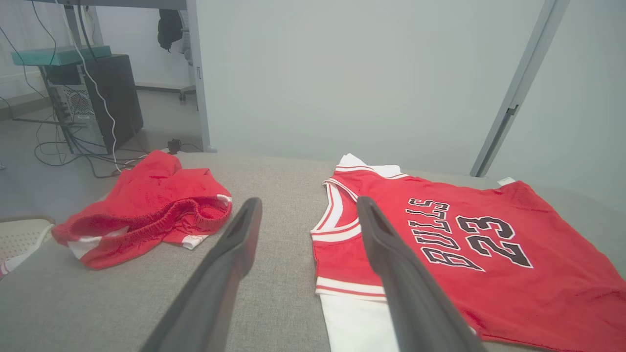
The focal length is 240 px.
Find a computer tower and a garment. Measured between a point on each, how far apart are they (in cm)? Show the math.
Computer tower: at (77, 101), depth ≈ 111.6 cm
Garment: at (150, 197), depth ≈ 34.4 cm
Difference in the image plane ≈ 101.6 cm
Depth difference = 111.6 - 34.4 = 77.2 cm
Distance = √(difference in the image plane² + depth difference²) = √(101.6² + 77.2²) = 127.6 cm
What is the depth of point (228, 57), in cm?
73.0
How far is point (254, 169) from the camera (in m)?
0.485
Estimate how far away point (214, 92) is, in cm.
78.9
